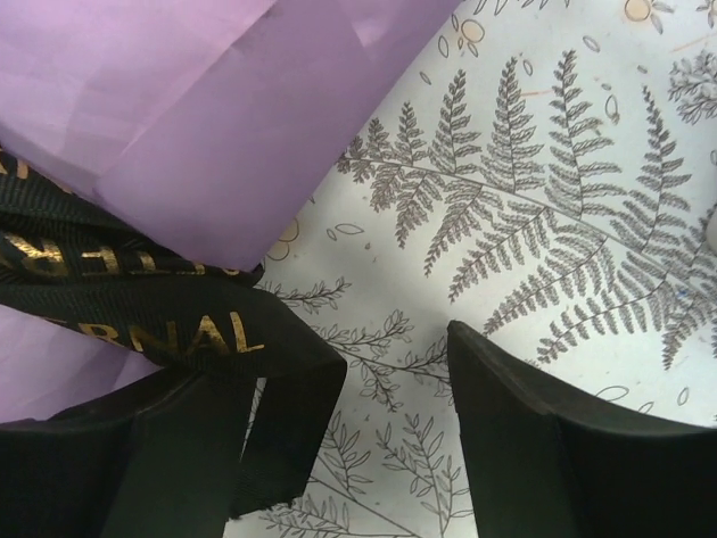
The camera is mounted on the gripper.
Question: Along the viewing direction, how far away is the point at (624,246), in cm? Format: JSON
Answer: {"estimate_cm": 15.3}

Question: Give the depth of the point at (48,151) relative to the camera. Answer in cm. Format: JSON
Answer: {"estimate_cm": 8.0}

Question: What depth would a depth sensor at the camera report for the point at (653,102), in cm? Format: JSON
Answer: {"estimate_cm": 15.1}

Question: Answer this for the image: the point at (429,57) closer to the camera than the point at (595,507)? Format: JSON
Answer: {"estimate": false}

Question: Give me the range from the camera to the point at (532,164). Answer in cm. Format: JSON
Answer: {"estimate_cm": 15.1}

